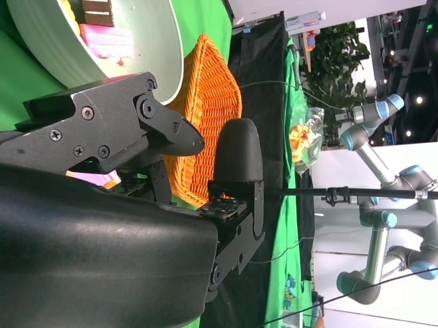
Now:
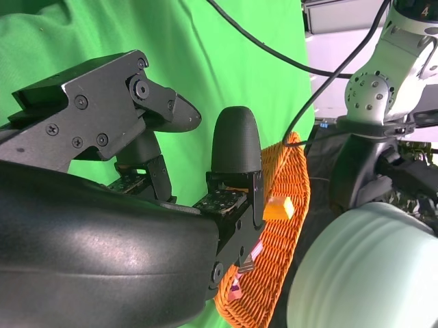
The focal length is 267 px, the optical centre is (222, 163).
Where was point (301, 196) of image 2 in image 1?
[232, 95]
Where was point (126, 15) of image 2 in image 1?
out of view
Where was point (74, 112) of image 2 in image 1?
moved
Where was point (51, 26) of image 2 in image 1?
out of view
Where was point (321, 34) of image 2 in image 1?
out of view
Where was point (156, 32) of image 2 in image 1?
out of view
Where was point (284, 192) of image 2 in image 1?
[216, 97]
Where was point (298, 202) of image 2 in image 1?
[231, 102]
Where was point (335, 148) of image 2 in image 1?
[263, 50]
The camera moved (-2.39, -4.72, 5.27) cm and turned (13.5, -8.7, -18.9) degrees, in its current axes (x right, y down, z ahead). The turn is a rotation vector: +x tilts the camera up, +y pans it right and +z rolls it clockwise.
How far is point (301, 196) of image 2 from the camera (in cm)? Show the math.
Same point in image 1: (232, 95)
Lens distortion: small
Corrected for the turn = (232, 95) rotated by (-13.5, 8.7, 18.9) degrees = (283, 171)
Shift in y = 171 - 196 = -25 px
Pixels from centre = 171 - 163 = 8 px
Depth = (focal length * move down - pixels from centre * move ahead) / shift = (267 * (-4.72) - 8 * 5.27) / (-25) = (-1260.24 - 42.16) / (-25) = -1302.4 / (-25) = 52.1 cm
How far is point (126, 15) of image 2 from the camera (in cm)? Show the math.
Same point in image 1: out of view, so can't triangulate
Depth by eye: about 24.4 cm
